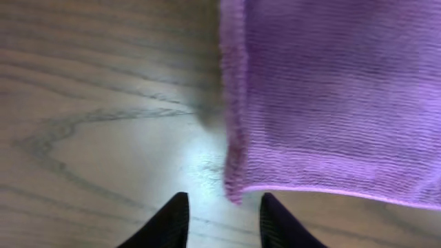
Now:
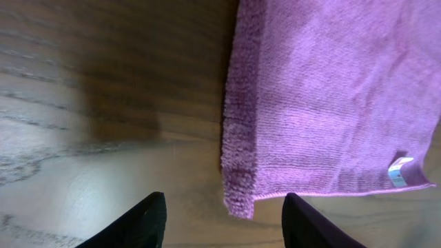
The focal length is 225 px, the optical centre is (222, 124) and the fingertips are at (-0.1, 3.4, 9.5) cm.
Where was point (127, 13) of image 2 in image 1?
out of view
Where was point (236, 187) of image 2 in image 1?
[228, 167]
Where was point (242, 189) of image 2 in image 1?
[232, 169]
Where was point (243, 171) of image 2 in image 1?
[233, 149]
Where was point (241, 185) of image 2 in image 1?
[231, 165]
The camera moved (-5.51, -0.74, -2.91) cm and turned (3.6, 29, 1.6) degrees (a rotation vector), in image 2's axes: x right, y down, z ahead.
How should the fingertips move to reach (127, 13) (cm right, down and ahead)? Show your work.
Same point in image 1: out of view, so can't triangulate
Estimated depth ≈ 9.7 cm
Right of the camera = (x − centre x) × depth / focal length = (127 − 222) × 9.7 / 225 = -4.1 cm
Down from the camera = (y − centre y) × depth / focal length = (13 − 124) × 9.7 / 225 = -4.8 cm
Offset = (right, down, depth) − fingertips = (-4.1, -4.8, 9.7) − (-0.1, 3.4, 9.5) = (-4.0, -8.2, 0.2) cm
If I closed now, would that point be between the fingertips? no
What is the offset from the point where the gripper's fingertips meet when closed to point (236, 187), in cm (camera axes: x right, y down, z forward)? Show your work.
Same point in image 1: (228, 167)
Lens distortion: small
With the camera's turn undone = (228, 167) rotated by (-3.6, -29, -1.6) degrees = (106, 190)
Disparity in x = 106 − 236 = -130 px
Pixels from centre = 106 − 222 = -116 px
Depth = (focal length × move right − pixels from centre × move ahead) / disparity = (225 × (-5.51) − (-116) × (-2.91)) / (-130) = (-1239.75 − 337.56) / (-130) = -1577.31 / (-130) = 12.1 cm
Right of the camera = (x − centre x) × depth / focal length = (236 − 222) × 12.1 / 225 = 0.8 cm
Down from the camera = (y − centre y) × depth / focal length = (187 − 124) × 12.1 / 225 = 3.4 cm
Offset = (right, down, depth) − fingertips = (0.8, 3.4, 12.1) − (-0.1, 3.4, 9.5) = (0.9, 0.0, 2.6) cm
If I closed now, would that point be between the fingertips? no
